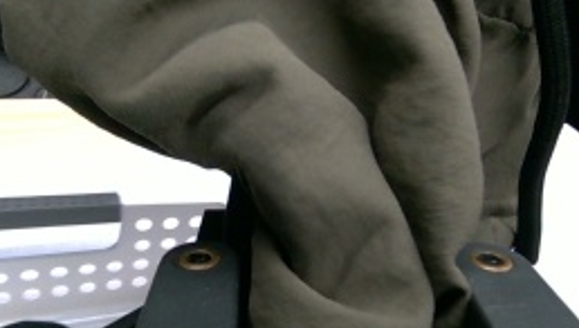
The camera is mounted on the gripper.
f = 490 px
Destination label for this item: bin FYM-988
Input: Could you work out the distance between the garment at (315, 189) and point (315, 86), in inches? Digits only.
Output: 0.6
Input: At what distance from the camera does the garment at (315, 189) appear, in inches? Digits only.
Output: 2.6
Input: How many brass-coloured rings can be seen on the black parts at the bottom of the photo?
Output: Two brass-coloured rings
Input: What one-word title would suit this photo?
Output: Fabric
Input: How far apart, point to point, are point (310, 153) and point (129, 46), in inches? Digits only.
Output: 1.2
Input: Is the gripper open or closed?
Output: The gripper is open, with its jaws apart.
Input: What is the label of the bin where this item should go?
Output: Bin FYM-988
